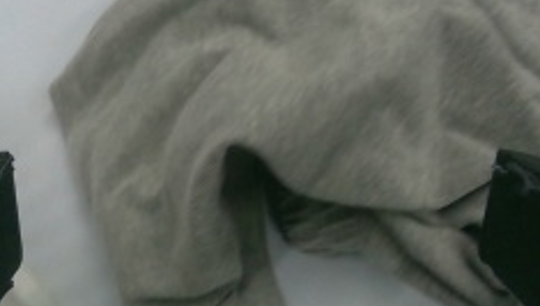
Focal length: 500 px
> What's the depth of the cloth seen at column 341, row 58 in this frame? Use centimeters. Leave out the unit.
14.4
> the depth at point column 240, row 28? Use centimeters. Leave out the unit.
17.7
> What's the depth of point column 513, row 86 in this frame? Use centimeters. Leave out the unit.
16.0
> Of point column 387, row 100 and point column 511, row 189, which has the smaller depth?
point column 511, row 189
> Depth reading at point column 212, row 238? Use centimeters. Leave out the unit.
16.4
